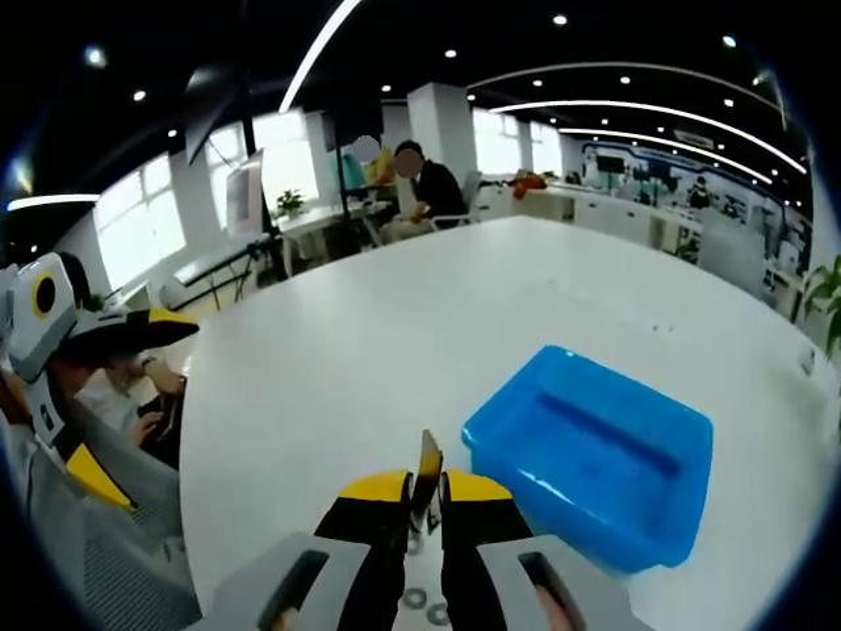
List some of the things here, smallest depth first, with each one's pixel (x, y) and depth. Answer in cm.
computer monitor: [245, 189]; 59.0 cm
office chair: [472, 184]; 182.1 cm
white desk: [317, 218]; 187.4 cm
green potted plant: [291, 203]; 253.0 cm
computer monitor: [607, 164]; 351.5 cm

